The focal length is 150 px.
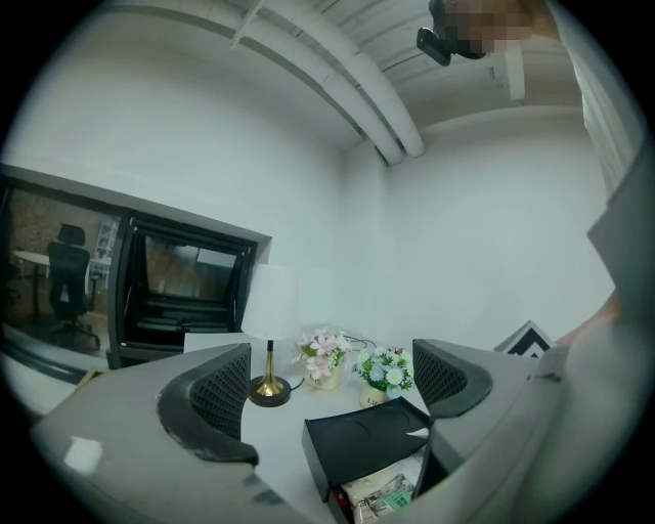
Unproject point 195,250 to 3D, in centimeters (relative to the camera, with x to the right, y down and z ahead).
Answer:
(-108.1, -10.2, 102.9)

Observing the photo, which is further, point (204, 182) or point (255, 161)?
point (255, 161)

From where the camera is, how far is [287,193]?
40.54 inches

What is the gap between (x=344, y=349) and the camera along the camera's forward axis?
0.441 m

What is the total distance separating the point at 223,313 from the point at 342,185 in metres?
1.704

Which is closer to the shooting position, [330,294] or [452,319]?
[452,319]

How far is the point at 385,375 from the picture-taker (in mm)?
325

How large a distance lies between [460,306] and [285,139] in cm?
173.0

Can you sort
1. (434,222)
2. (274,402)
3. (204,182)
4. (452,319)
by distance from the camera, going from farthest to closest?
1. (434,222)
2. (452,319)
3. (204,182)
4. (274,402)

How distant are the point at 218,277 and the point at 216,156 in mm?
991

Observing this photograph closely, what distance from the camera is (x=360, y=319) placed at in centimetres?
105.7

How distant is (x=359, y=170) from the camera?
4.268ft

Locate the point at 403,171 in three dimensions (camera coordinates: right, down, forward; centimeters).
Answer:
(67.5, -82.6, 119.7)

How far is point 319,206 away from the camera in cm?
123.4

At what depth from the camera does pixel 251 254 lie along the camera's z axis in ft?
3.563

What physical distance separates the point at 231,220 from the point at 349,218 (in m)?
0.905

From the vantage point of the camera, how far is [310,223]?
3.833 feet

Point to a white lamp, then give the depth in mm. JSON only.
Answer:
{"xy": [269, 333], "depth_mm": 319}
